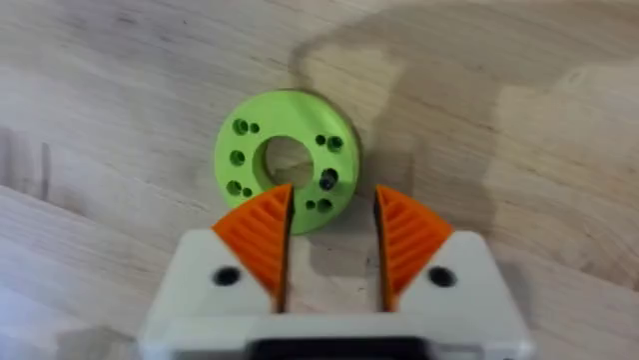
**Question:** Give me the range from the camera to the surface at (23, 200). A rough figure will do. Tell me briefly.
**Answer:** 28cm, roughly.

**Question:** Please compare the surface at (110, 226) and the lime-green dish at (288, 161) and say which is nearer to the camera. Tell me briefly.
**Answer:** I'd say the lime-green dish at (288, 161).

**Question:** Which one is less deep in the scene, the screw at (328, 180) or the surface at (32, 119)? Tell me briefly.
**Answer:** Pretty sure it's the screw at (328, 180).

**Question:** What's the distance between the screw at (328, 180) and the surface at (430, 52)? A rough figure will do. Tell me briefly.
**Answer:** Roughly 9cm.

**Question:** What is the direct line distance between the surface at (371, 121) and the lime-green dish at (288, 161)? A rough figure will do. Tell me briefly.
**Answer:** Close to 6cm.

